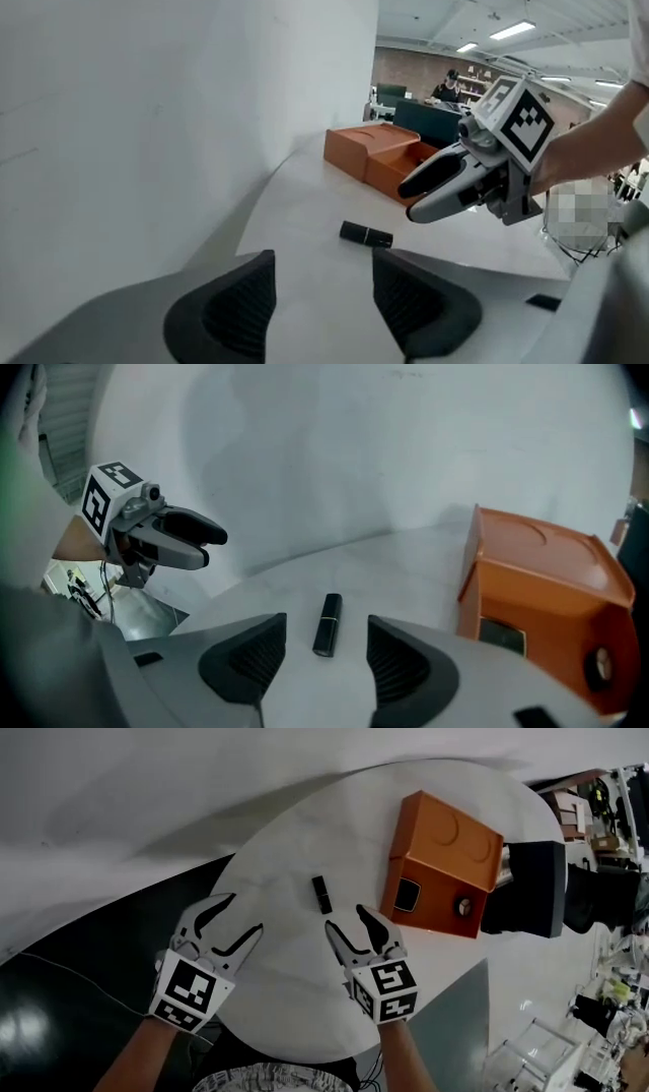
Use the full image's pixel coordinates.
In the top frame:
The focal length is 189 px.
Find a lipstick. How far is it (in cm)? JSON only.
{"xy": [364, 237], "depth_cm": 24.0}
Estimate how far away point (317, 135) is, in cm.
65.1
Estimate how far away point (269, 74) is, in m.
0.336
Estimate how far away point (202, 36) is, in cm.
18.6
